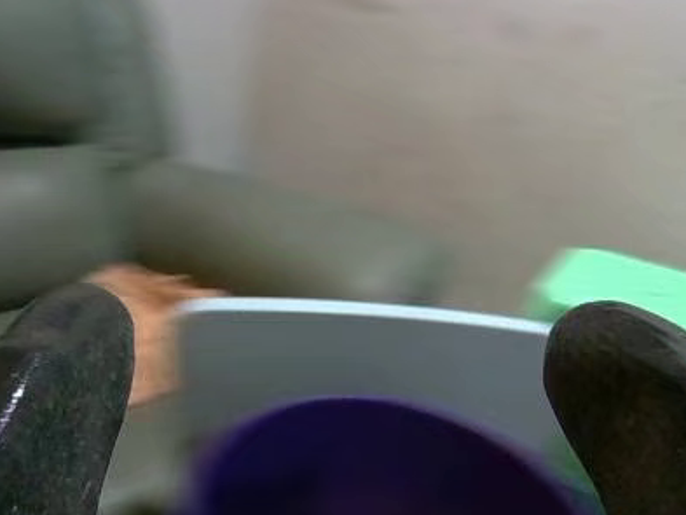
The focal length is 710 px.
Measured from the camera, the spot at <13, 487> is 2.4 inches away.
The distance between the lens and the spot at <613, 500> is 3.4 inches.
In this image, the depth of the spot at <617, 395> is roughly 3.4 inches.
Of the spot at <51, 501> and the spot at <674, 290>, the one farther from the camera is the spot at <674, 290>.
The z-distance from the camera to the spot at <42, 473> is 2.6 inches.
In this image, the depth of the spot at <53, 449> is roughly 2.7 inches.
